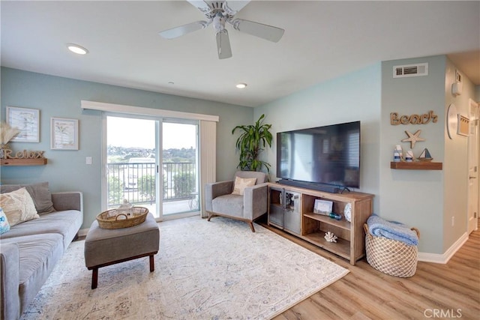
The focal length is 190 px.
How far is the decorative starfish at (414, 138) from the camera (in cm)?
219.3
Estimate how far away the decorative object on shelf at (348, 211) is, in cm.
231.4
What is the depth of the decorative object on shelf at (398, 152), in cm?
219.1
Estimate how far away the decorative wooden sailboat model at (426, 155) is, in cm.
210.7
